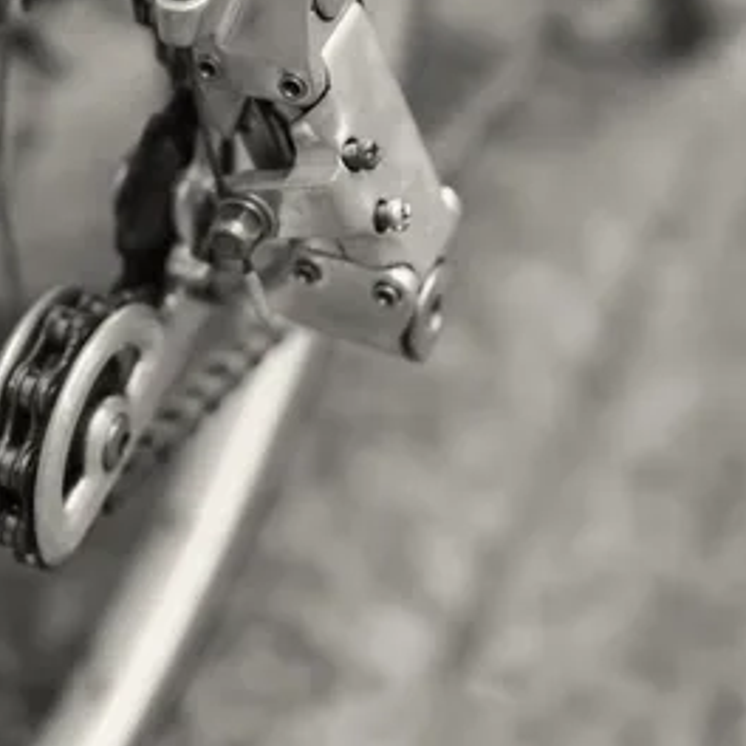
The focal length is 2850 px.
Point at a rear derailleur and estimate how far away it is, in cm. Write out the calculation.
Position in the image: (227, 224)
Endpoints: (18, 558), (368, 4)
Span in the image = √((368 − 18)² + (558 − 4)²) = 655 px
Actual span ≈ 12.6 cm
Distance = focal length × actual span / span in the image = 2850 × 12.6 / 655 = 54.8 cm
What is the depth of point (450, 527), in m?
0.794
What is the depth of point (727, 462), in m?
0.810
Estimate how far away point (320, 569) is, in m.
0.780
